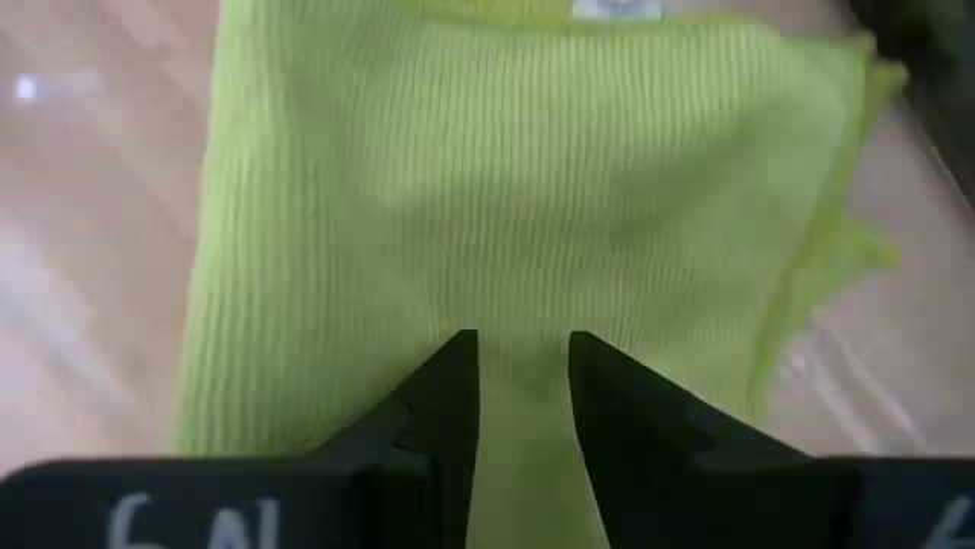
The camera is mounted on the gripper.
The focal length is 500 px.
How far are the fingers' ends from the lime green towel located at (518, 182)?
approximately 0.044 m
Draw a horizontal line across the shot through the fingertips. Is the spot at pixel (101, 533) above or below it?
below
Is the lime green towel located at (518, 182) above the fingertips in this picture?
yes
